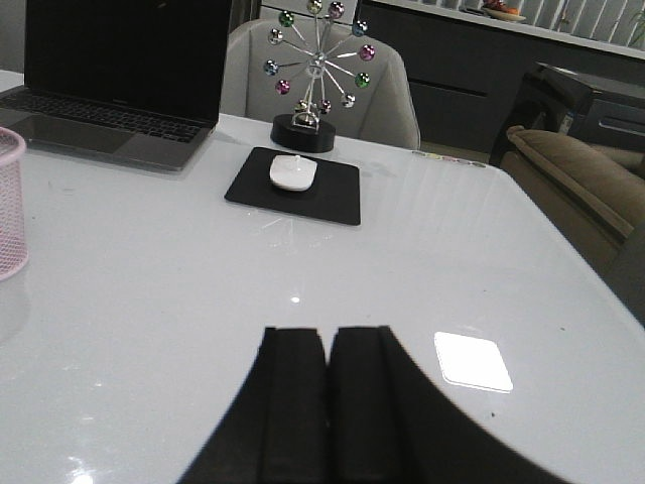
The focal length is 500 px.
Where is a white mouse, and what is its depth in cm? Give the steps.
Position in the image: (292, 173)
Edge pixels: (271, 167), (313, 177)
Apparent size = sqrt((313 - 271)^2 + (177 - 167)^2) = 43 px
True size ≈ 5.6 cm
Distance from the camera = focal length * true size / apparent size = 500 * 5.6 / 43 = 65.1 cm
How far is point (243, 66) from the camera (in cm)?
99.7
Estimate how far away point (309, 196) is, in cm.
62.9
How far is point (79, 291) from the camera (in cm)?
38.8
